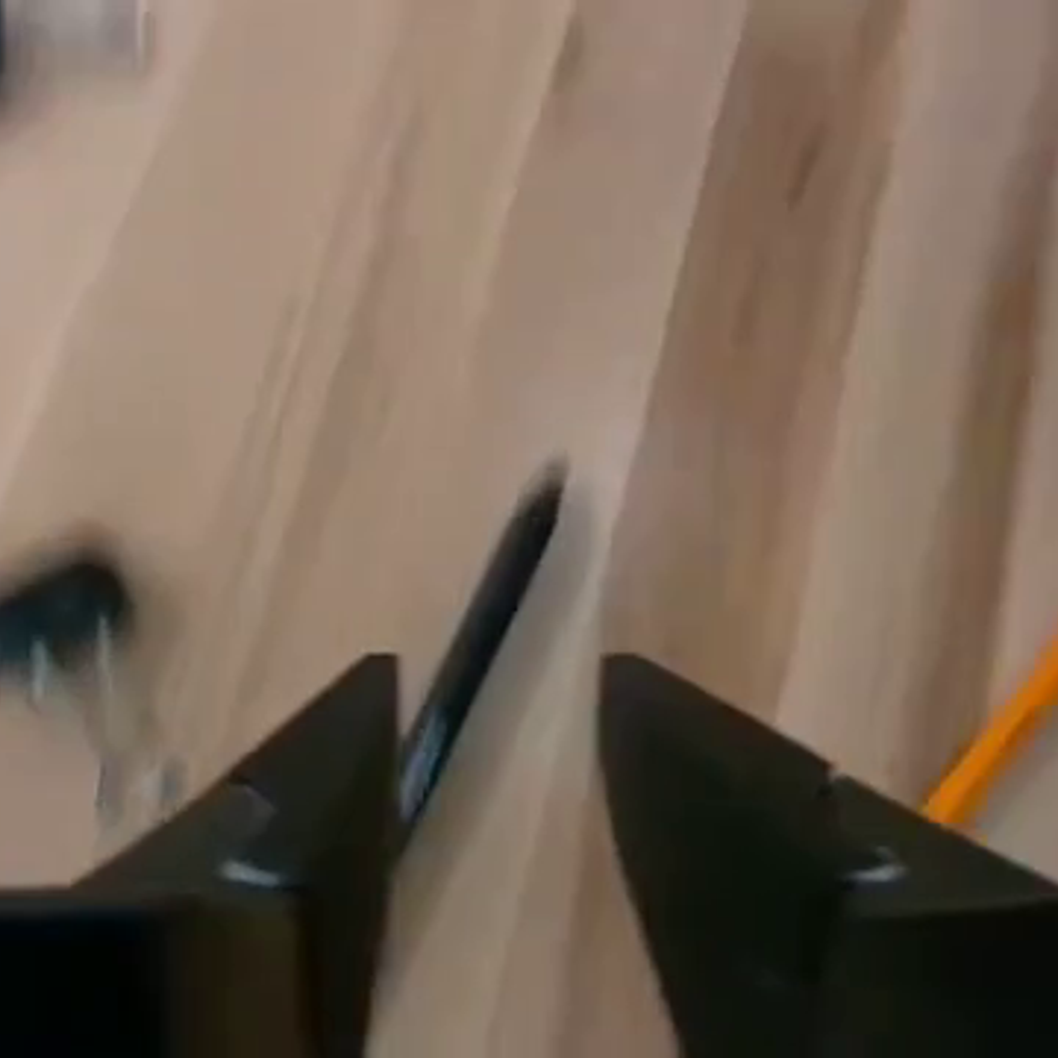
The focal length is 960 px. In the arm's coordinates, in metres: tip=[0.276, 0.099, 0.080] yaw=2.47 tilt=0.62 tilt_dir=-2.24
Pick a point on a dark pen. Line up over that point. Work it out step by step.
Dark pen: at (474, 630)
Where the gripper would land: (480, 749)
Gap right in the picture ~ -0.001 m
Gap up in the picture ~ 0.024 m
Picture right, in the arm's axes = (cos(yaw), sin(yaw)) = (cos(2.47), sin(2.47)) = (-0.783, 0.622)
Picture up, in the arm's axes = (-sin(yaw), cos(yaw)) = (-0.622, -0.783)
Move = gap right * picture right + gap up * picture up = -0.001 * (-0.783, 0.622) + 0.024 * (-0.622, -0.783) = (-0.014, -0.019) m
Target = tip + move = (0.276, 0.099) + (-0.014, -0.019) = (0.262, 0.080) m
Length of the move = sqrt((-0.014)**2 + (-0.019)**2) = 0.024 m
Lined up already (within 0.02 m)? 0.024 >= 0.02, so no
